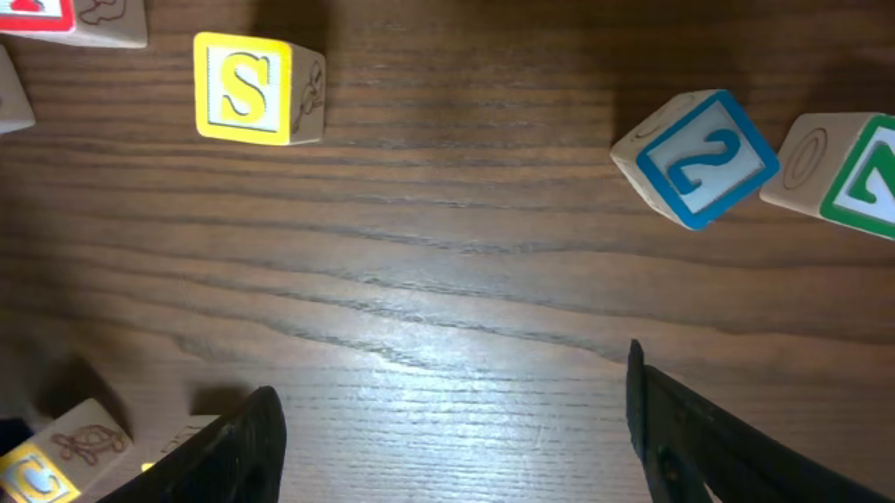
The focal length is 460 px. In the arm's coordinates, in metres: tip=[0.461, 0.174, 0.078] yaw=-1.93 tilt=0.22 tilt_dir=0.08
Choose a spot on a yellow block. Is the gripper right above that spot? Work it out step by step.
Yellow block: pixel (35, 482)
Going straight down, the gripper lands at: (465, 291)
Error right in the image ≈ -0.175 m
Error up in the image ≈ -0.081 m
Image right, in the arm's axes = (cos(yaw), sin(yaw)) = (cos(-1.93), sin(-1.93)) = (-0.352, -0.936)
Image up, in the arm's axes = (-sin(yaw), cos(yaw)) = (0.936, -0.352)
Move = error right × image right + error up × image up = -0.175 × (-0.352, -0.936) + (-0.081) × (0.936, -0.352) = (-0.014, 0.192) m
Goal = tip + move = (0.461, 0.174) + (-0.014, 0.192) = (0.447, 0.366) m
Length of the move = √((-0.014)² + 0.192²) = 0.193 m
Lined up (within 0.02 m)? 0.193 ≥ 0.02, so no
